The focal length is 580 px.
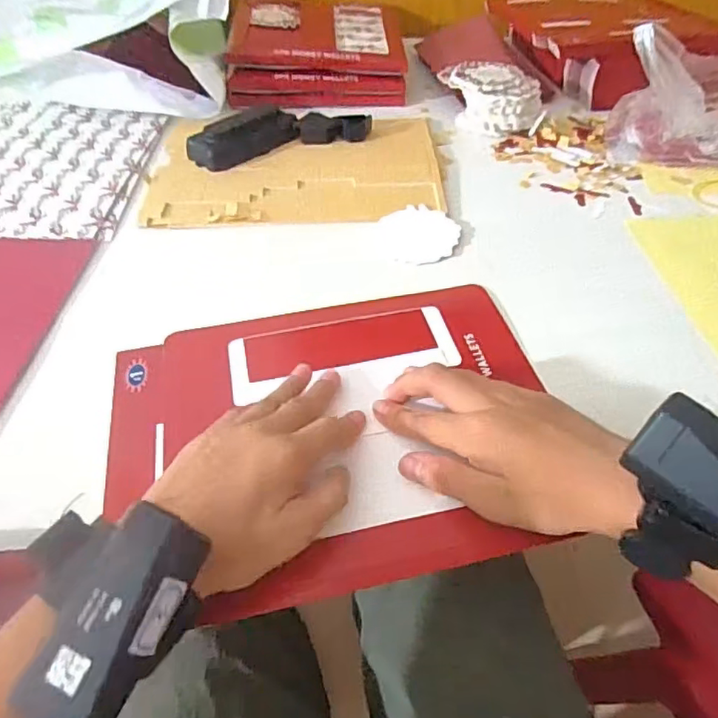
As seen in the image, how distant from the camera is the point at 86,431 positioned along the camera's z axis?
1.131ft

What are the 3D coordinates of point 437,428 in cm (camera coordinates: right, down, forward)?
(4.1, 3.6, 30.2)

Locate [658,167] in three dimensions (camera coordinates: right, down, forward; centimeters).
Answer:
(28.1, -18.0, 54.0)

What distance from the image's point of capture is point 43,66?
56.9 cm

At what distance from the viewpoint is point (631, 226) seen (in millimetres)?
479

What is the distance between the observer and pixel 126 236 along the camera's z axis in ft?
1.567

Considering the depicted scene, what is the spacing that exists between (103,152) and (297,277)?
27.2 centimetres

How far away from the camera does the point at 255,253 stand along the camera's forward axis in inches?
18.24

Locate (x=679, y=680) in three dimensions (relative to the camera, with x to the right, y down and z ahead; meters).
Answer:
(0.269, 0.270, 0.476)

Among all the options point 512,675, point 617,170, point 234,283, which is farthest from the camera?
point 617,170

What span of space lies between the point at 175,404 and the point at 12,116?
0.475m

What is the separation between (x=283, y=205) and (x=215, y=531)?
1.071 feet

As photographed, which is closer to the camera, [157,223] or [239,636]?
[239,636]

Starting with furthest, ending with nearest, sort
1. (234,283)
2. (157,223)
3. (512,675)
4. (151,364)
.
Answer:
(157,223) > (234,283) > (151,364) > (512,675)

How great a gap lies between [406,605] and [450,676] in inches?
1.82

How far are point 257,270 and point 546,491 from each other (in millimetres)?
279

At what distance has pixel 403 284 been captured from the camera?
1.422 ft

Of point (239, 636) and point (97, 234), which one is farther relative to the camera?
point (97, 234)

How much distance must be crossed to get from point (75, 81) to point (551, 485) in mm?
593

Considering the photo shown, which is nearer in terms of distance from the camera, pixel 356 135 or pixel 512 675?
pixel 512 675

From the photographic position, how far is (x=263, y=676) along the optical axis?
0.340 m

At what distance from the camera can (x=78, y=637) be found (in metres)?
0.183

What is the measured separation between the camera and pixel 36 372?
0.376 meters
